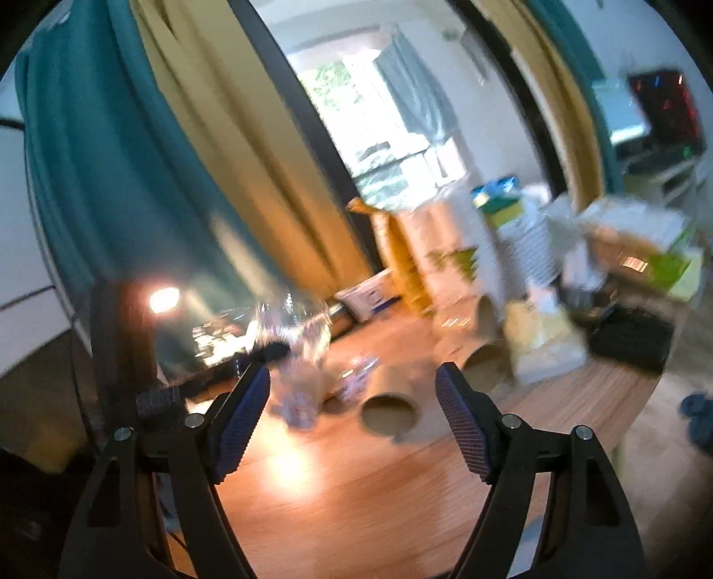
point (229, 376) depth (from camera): 16.0 centimeters
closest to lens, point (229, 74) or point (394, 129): point (229, 74)
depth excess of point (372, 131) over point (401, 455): 139.4 centimeters
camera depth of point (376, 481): 25.5 centimeters
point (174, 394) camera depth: 14.1 centimeters
